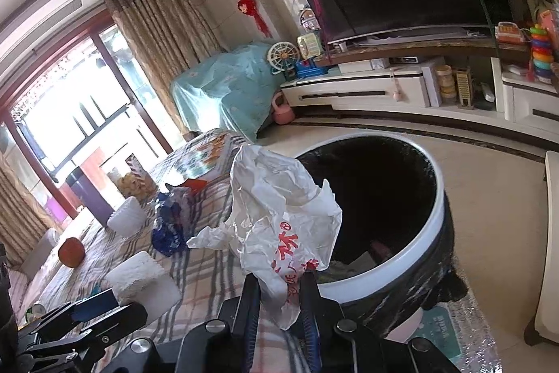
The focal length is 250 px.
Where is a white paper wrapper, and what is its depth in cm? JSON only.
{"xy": [282, 226], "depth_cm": 11.0}
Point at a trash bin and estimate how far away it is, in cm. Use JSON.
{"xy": [390, 268], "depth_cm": 14.0}
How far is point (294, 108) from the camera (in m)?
1.885
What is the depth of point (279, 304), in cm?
10.9
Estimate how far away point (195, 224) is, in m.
0.328
